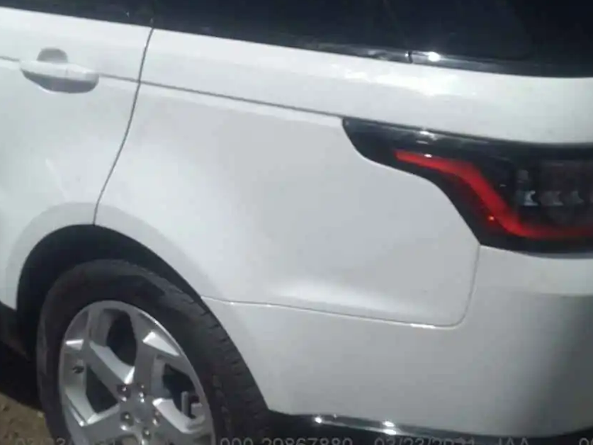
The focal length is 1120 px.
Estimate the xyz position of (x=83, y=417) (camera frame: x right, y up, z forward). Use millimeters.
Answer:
(-563, -514, 2925)

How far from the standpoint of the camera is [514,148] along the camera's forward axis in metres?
2.05

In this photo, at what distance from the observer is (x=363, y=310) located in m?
2.23

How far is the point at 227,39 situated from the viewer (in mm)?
2420

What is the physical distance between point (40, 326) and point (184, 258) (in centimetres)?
68

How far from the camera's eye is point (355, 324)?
2247 millimetres

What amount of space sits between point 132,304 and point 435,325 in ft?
2.56

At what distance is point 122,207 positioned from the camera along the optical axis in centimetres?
254

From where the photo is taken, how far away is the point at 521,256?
2.09 metres

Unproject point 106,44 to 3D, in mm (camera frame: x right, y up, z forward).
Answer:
(-450, 420, 2608)

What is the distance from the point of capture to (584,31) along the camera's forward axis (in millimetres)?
2202

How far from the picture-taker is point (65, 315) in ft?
9.30

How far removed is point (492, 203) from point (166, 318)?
0.83 meters

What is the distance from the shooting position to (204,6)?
2.51m

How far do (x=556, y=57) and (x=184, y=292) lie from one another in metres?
0.95

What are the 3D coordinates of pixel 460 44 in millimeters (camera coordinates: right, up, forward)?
(311, 339, 2152)
